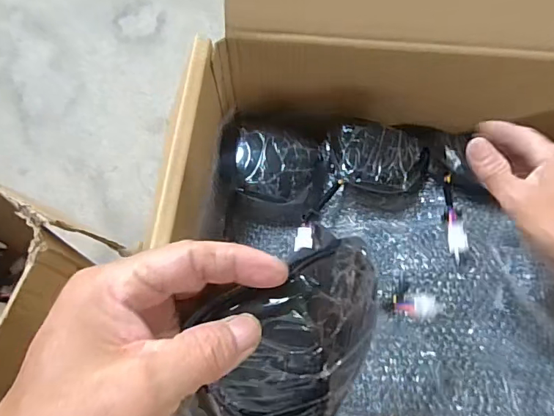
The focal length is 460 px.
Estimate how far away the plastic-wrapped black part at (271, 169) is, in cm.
58.6
